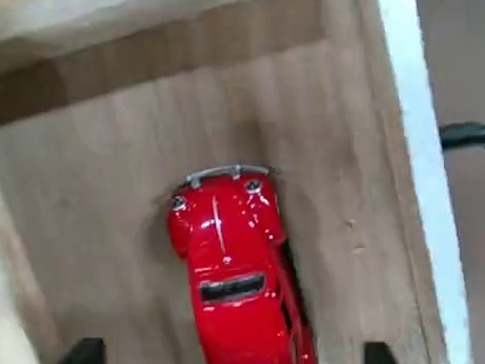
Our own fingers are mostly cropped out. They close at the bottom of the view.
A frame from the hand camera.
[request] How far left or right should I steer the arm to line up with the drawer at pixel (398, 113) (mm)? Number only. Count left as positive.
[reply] -48
